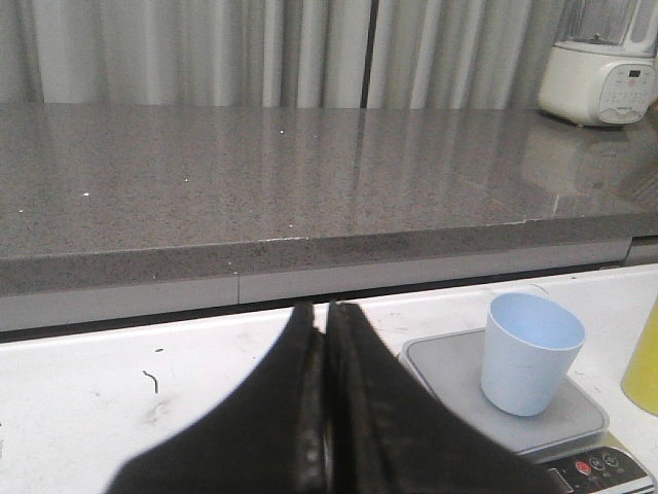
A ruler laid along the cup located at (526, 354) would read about 4.0 inches.
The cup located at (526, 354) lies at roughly 15.4 inches from the camera.
